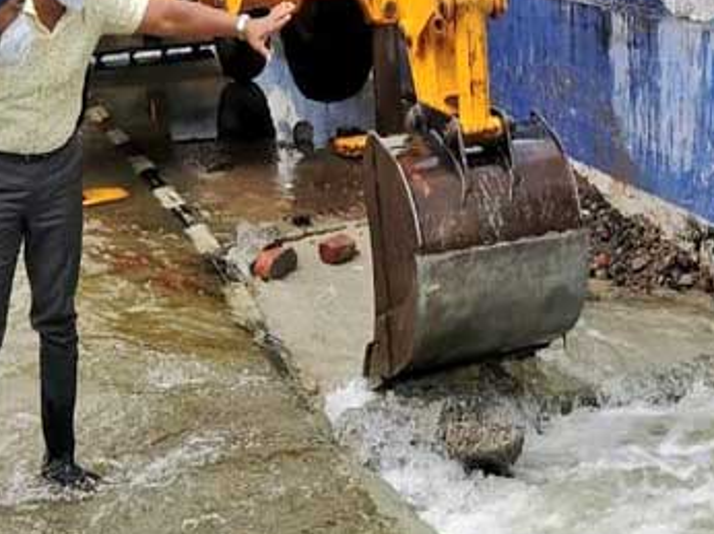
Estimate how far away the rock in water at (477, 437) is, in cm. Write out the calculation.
Edge pixels: (438, 436), (526, 436)
Real size ≈ 28.7 cm
Size in pixels = 526 − 438 = 88 px
Focal length ≈ 1420 px
Depth = focal length × real size ÷ size in pixels = 1420 × 28.7 ÷ 88 = 463.1 cm
